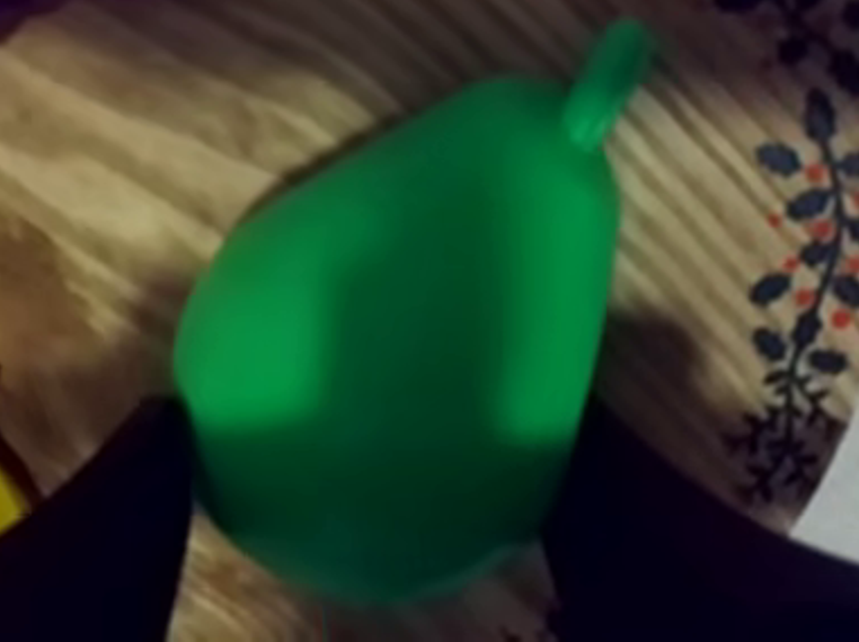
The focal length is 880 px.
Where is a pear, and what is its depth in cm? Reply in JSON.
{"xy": [388, 341], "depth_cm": 11.0}
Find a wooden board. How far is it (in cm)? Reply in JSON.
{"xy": [25, 176], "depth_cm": 18.0}
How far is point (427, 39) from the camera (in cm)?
15.2
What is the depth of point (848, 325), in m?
0.143
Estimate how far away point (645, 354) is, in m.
0.156
